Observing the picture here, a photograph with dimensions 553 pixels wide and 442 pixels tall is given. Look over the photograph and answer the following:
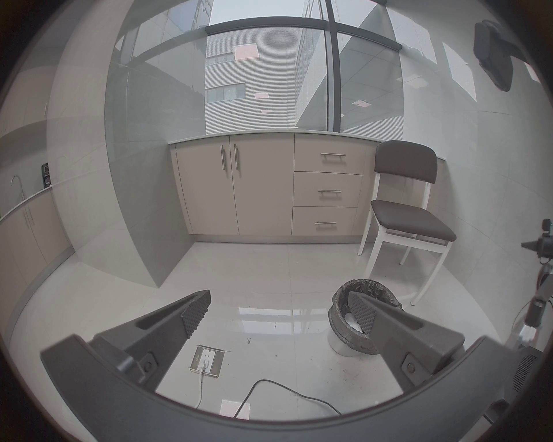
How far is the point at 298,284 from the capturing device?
795mm

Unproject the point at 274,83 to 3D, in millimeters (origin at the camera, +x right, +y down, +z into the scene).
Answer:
(-17, -1211, 1027)

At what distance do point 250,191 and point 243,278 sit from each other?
532 millimetres

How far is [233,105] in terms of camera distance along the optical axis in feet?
3.705

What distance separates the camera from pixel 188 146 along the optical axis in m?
0.787

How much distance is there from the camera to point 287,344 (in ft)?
1.619

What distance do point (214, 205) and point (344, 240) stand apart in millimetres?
1019

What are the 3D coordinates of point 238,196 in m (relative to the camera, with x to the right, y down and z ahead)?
(-0.242, -0.150, 0.936)

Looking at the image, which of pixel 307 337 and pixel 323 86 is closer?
pixel 307 337

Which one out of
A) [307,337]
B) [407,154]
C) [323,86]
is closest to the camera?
[307,337]

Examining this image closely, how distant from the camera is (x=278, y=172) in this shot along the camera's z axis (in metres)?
0.865

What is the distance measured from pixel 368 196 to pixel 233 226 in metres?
0.956

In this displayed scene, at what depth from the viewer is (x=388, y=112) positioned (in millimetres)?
1026

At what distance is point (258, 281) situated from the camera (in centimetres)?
81.4

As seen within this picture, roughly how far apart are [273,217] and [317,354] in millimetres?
794

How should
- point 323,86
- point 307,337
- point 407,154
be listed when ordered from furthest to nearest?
point 323,86, point 407,154, point 307,337

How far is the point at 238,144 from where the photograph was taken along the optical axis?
0.792 m

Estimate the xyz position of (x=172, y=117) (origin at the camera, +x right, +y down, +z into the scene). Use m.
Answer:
(-0.690, -0.691, 0.748)

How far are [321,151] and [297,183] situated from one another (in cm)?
23.6

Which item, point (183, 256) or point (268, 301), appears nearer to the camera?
point (268, 301)

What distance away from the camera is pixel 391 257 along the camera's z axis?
3.109 ft

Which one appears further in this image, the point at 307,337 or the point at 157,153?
the point at 157,153

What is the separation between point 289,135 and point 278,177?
253 millimetres
